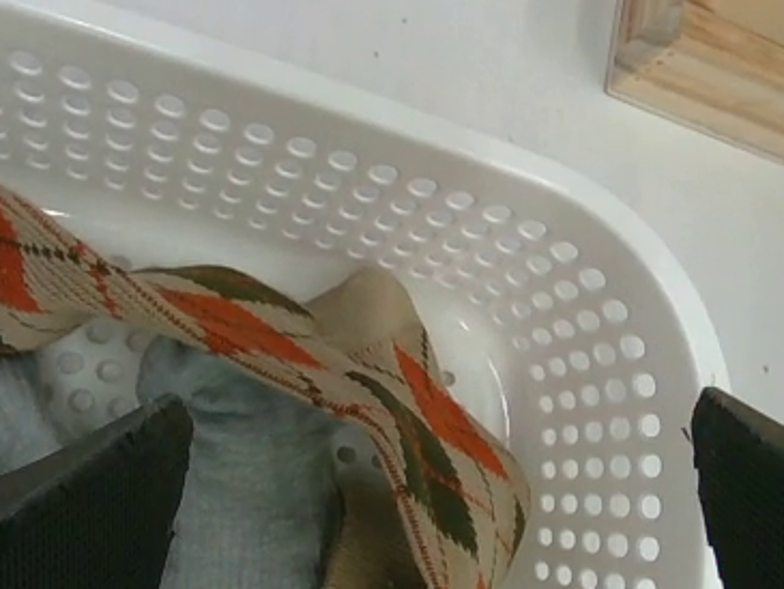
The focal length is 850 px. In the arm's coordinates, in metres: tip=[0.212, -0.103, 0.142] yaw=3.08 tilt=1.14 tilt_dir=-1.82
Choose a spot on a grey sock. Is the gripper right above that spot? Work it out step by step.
Grey sock: at (256, 521)
Where the gripper would land: (305, 444)
Gap right in the picture ~ -0.013 m
Gap up in the picture ~ -0.022 m
Picture right, in the arm's axes = (cos(yaw), sin(yaw)) = (cos(3.08), sin(3.08)) = (-0.998, 0.062)
Picture up, in the arm's axes = (-sin(yaw), cos(yaw)) = (-0.062, -0.998)
Move = gap right * picture right + gap up * picture up = -0.013 * (-0.998, 0.062) + (-0.022) * (-0.062, -0.998) = (0.014, 0.021) m
New position = tip + move = (0.212, -0.103) + (0.014, 0.021) = (0.226, -0.082) m
Length of the move = sqrt(0.014**2 + 0.021**2) = 0.025 m
Lined up (within 0.02 m)? 0.025 >= 0.02, so no
